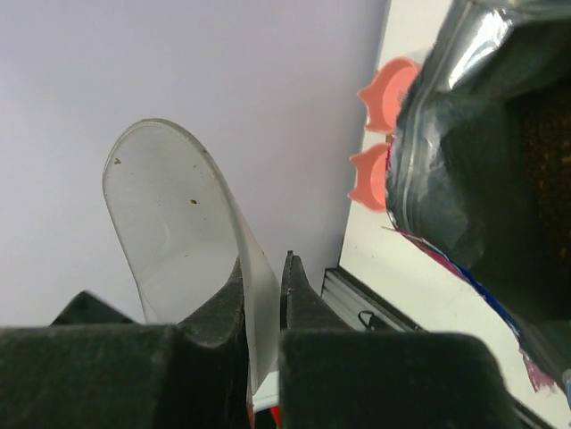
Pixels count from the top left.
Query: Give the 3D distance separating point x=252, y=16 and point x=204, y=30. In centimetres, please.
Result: About 9.4 centimetres apart.
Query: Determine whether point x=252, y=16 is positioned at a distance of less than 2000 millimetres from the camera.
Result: Yes.
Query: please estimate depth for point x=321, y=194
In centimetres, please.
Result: 81.2 centimetres from the camera.
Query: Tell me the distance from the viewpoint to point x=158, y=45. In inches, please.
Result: Roughly 23.2 inches.
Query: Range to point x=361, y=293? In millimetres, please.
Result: The depth is 758 millimetres.
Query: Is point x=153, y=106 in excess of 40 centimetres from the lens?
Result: Yes.
